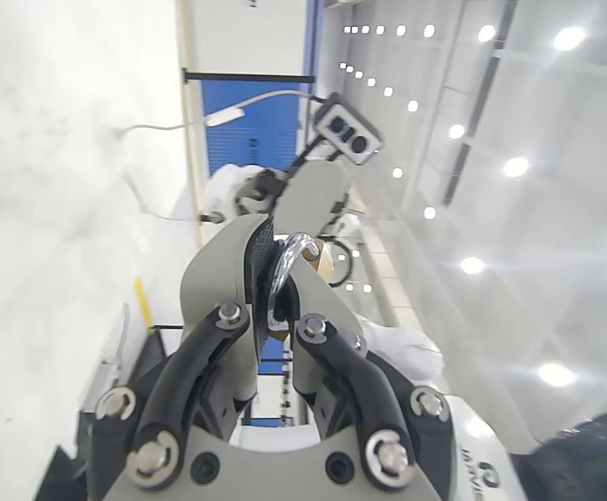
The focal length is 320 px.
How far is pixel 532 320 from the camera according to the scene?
4179mm

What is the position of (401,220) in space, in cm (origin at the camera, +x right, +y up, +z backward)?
(187.8, 58.0, -627.5)

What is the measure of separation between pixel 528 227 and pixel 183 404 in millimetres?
4981

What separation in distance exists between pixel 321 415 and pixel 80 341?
0.330 meters

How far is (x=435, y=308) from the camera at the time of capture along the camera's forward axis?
5.563 m

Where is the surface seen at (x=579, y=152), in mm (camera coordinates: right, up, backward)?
(2993, 1056, -3490)

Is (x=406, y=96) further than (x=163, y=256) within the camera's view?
Yes

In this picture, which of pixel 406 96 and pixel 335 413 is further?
pixel 406 96

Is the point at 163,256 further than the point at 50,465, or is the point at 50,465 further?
the point at 163,256

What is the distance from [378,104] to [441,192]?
244.3cm

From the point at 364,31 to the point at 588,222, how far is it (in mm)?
5158

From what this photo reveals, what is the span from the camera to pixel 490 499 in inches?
15.57

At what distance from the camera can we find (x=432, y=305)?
5610mm

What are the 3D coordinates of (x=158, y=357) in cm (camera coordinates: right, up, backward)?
(-105.5, -77.7, -225.3)

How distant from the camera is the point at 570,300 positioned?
3.743m

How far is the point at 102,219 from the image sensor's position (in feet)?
1.108

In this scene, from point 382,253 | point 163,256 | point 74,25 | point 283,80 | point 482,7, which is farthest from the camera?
point 382,253

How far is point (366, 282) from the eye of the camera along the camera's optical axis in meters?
6.467

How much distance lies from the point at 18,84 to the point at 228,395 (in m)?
0.260

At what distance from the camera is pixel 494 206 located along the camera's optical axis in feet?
14.868

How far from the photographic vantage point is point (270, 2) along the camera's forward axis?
96.06 inches

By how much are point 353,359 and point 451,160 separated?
5733 millimetres

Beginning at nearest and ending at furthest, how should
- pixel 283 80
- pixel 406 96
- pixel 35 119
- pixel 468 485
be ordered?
pixel 35 119 < pixel 468 485 < pixel 283 80 < pixel 406 96
